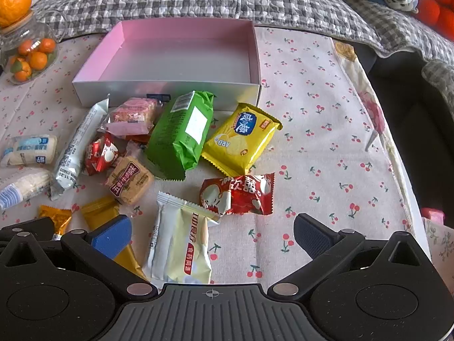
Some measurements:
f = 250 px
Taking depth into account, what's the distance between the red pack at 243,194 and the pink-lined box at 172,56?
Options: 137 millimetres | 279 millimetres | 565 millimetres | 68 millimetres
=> 279 millimetres
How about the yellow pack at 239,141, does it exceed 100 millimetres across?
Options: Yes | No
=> No
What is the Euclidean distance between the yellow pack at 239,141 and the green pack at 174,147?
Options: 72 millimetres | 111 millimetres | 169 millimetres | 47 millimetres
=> 72 millimetres
